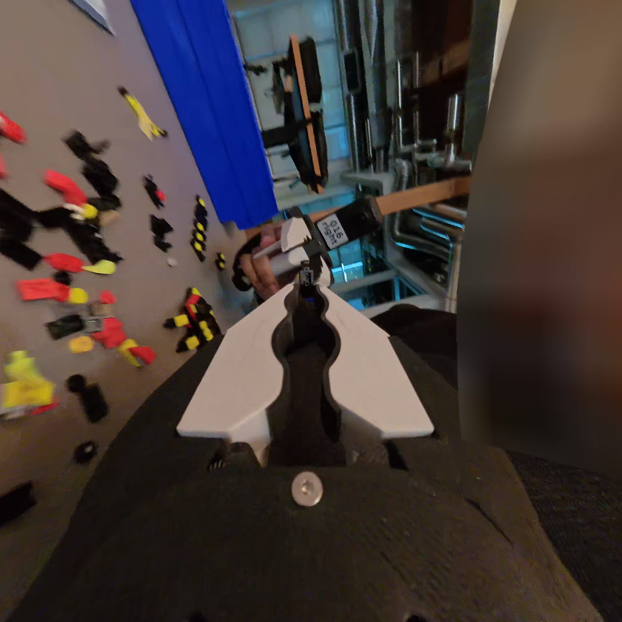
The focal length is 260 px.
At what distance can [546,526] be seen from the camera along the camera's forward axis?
16.8 cm

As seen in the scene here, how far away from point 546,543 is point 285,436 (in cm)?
22.0

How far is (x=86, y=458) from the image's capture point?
11.2 centimetres

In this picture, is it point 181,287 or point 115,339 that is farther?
point 181,287

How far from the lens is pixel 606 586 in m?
0.145

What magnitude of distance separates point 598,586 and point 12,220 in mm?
342

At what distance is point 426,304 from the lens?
130.70 inches

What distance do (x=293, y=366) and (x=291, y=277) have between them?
0.117 m

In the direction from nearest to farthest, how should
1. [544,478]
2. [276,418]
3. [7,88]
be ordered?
[276,418] → [7,88] → [544,478]

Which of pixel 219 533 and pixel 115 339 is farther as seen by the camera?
pixel 115 339

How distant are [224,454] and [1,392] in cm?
8.6

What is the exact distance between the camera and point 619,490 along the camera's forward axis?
175 millimetres

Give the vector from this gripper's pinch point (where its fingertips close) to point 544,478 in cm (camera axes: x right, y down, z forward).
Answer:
(16.8, 13.5, 3.5)

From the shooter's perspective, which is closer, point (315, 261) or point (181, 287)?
point (181, 287)

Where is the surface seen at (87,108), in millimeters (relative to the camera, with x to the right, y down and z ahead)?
(-150, -136, 175)

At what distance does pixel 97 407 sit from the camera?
12.3cm

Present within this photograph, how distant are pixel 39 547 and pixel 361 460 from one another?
0.395ft

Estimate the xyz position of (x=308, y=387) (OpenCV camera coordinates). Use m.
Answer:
(-0.002, 0.088, 0.300)

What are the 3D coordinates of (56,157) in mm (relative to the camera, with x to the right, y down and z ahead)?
(-136, -82, 140)

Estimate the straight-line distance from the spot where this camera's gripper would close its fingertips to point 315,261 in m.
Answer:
0.142

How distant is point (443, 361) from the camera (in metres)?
0.292

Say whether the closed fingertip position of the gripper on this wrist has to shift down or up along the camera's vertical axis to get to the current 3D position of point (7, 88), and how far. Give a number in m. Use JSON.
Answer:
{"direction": "up", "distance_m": 0.090}

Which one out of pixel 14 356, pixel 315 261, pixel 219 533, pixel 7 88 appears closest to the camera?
pixel 219 533

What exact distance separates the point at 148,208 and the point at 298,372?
0.761ft

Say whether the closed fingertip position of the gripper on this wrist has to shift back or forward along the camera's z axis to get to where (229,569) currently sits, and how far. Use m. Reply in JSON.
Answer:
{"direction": "back", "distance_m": 0.112}

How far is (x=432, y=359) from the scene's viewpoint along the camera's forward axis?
0.298 m

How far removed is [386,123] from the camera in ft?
15.024
